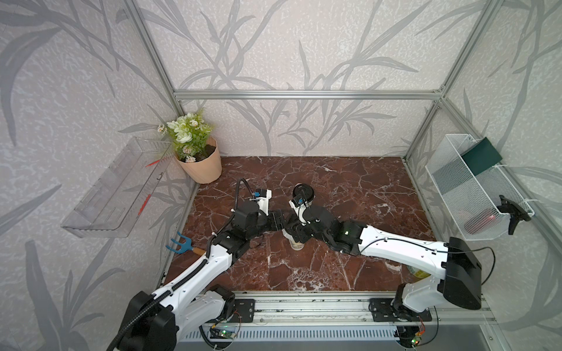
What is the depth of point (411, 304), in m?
0.611
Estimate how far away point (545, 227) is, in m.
0.565
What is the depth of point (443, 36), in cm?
80.5
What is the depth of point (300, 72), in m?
0.911
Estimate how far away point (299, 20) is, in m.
0.766
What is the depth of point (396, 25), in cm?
78.2
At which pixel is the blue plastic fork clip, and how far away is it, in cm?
(186, 246), 90.2 cm
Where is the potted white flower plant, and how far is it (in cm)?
(197, 151), 104.2 cm
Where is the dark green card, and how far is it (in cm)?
(482, 156), 73.9 cm
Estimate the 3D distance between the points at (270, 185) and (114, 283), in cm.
68.5
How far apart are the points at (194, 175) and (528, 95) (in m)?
1.261
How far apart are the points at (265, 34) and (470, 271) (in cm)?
93.7
